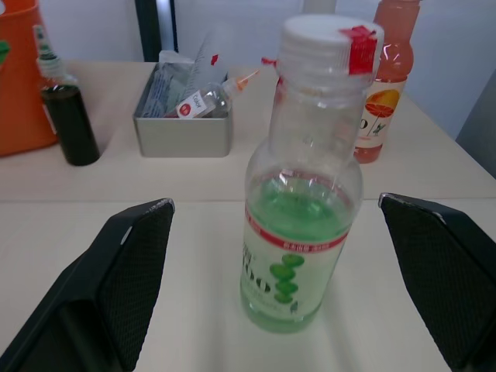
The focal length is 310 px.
- With two side-by-side cameras at this spot, which would have the smaller pixel offset between views: the juice bottle near (397, 15) or the cap near (329, 50)?
= the juice bottle
- Advising a photographer using on-camera flash on two matching objects: which risks being overexposed, the small dark bottle near (60, 93) or the cap near (329, 50)?
= the cap
- If we keep only the pixel columns to the right of the juice bottle near (397, 15)'s center, is the small dark bottle near (60, 93)'s center kept?
= no
- If the aim is to nudge the juice bottle near (397, 15) so it ends up further from the small dark bottle near (60, 93), should the gripper contact the juice bottle near (397, 15) on its left or right side from the camera's perspective?
= left
